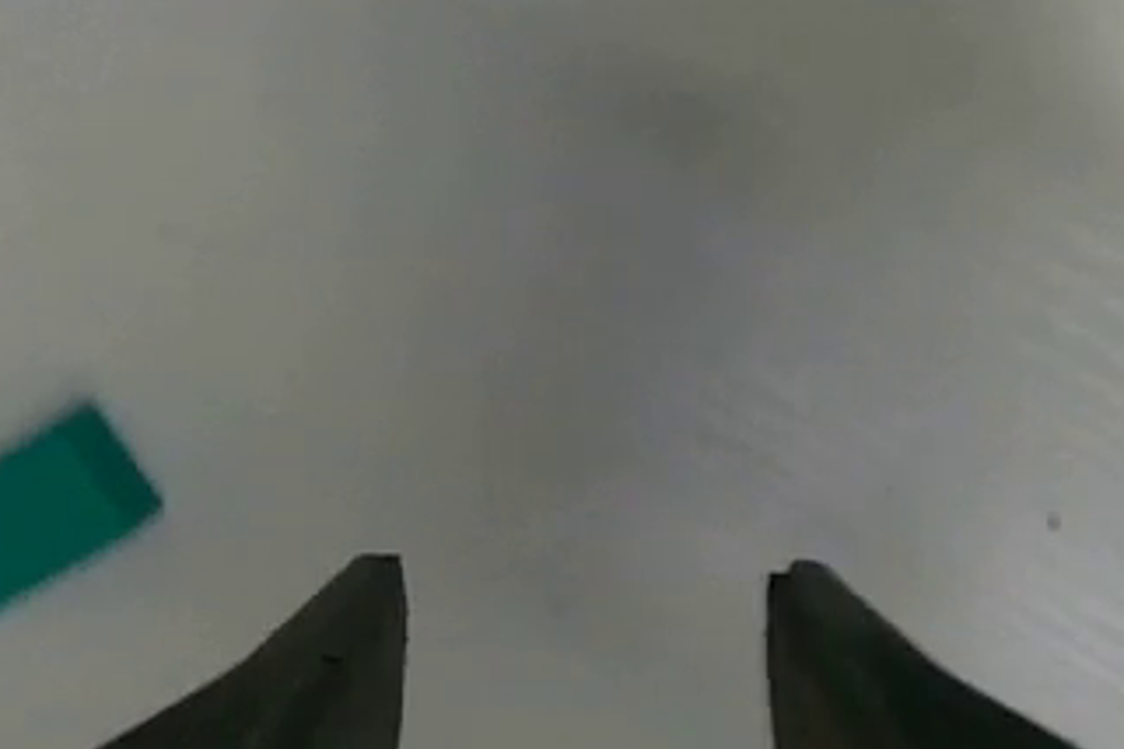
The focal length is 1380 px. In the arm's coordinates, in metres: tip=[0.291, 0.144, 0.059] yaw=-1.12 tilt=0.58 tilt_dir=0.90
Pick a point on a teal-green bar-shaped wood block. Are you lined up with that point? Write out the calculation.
Teal-green bar-shaped wood block: pixel (68, 491)
Going straight down, the gripper lands at: (721, 370)
Error right in the image ≈ -0.118 m
Error up in the image ≈ -0.031 m
Image right, in the arm's axes = (cos(yaw), sin(yaw)) = (cos(-1.12), sin(-1.12)) = (0.436, -0.900)
Image up, in the arm's axes = (-sin(yaw), cos(yaw)) = (0.900, 0.436)
Move = error right · image right + error up · image up = -0.118 · (0.436, -0.900) + (-0.031) · (0.900, 0.436) = (-0.079, 0.093) m
Goal = tip + move = (0.291, 0.144) + (-0.079, 0.093) = (0.212, 0.237) m
Distance to move = √((-0.079)² + 0.093²) = 0.122 m
Lined up (within 0.02 m)? 0.122 ≥ 0.02, so no
